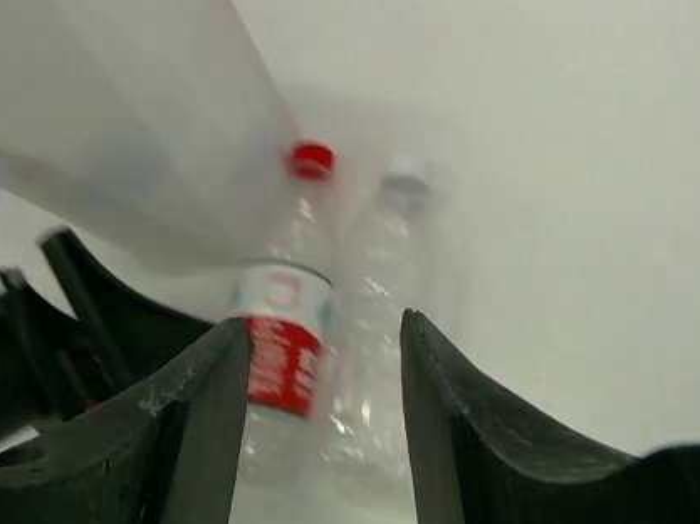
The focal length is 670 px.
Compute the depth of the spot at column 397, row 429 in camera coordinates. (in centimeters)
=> 40.1 centimeters.
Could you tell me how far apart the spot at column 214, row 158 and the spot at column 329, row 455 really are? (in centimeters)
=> 19.3 centimeters.
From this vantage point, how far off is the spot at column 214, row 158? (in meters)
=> 0.396 meters.
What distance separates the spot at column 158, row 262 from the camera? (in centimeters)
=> 47.5 centimeters.
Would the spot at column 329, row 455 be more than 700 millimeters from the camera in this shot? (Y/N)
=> N.
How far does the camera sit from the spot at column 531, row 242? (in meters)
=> 0.424 meters.
